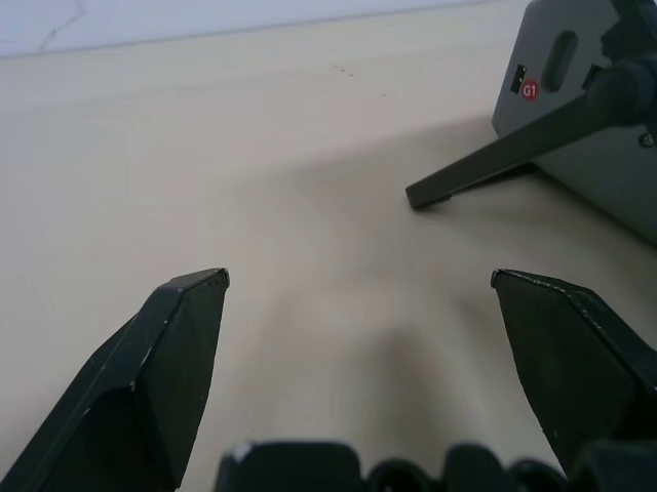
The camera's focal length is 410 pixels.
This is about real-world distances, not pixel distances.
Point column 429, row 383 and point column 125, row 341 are 8.4 centimetres apart.
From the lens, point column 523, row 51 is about 18.7 centimetres away.
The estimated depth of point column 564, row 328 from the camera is 7.4 centimetres.
